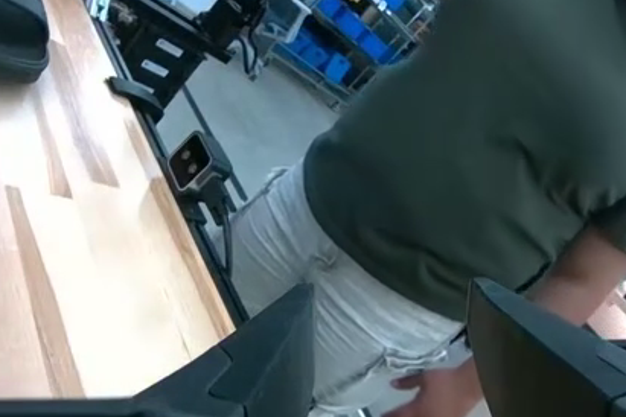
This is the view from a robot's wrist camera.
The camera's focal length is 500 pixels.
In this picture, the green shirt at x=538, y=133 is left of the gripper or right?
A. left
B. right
B. right
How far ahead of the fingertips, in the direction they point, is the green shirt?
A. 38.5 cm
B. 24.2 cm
A. 38.5 cm
